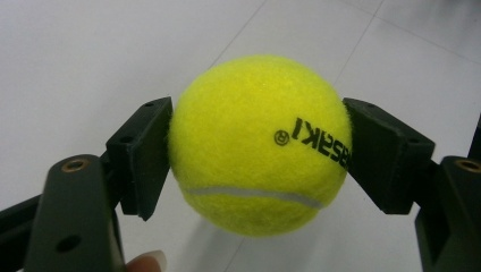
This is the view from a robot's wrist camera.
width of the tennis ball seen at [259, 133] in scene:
6.9cm
